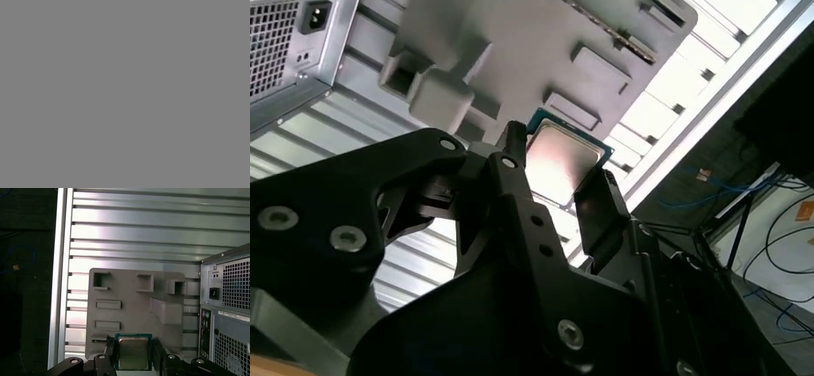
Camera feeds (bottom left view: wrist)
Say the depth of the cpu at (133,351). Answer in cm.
14.7 cm
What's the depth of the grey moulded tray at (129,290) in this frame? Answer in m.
0.350 m
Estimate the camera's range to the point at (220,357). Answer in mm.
266 mm
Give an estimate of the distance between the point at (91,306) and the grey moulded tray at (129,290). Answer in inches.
3.7 in
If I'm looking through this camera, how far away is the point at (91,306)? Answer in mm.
347 mm
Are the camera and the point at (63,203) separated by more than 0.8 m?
No
